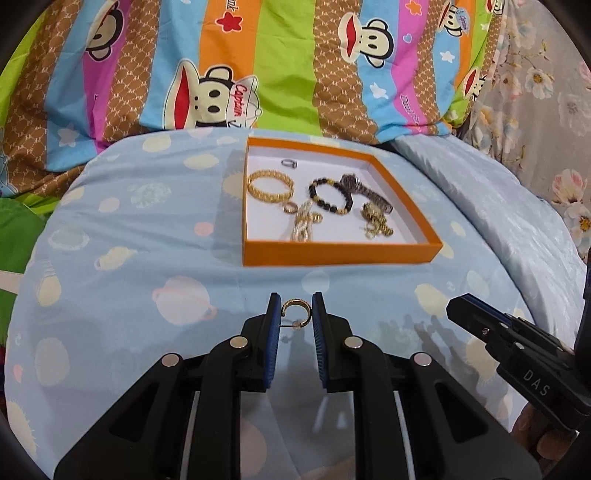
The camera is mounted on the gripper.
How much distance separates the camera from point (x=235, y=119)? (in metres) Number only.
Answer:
0.419
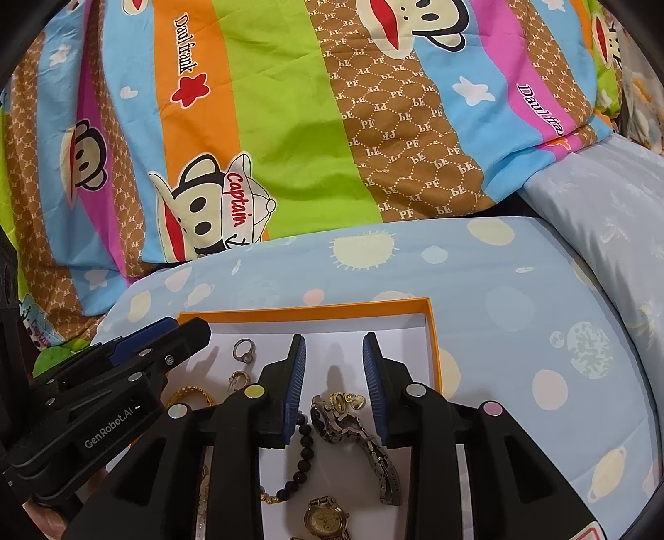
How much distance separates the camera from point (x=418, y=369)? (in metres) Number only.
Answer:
0.154
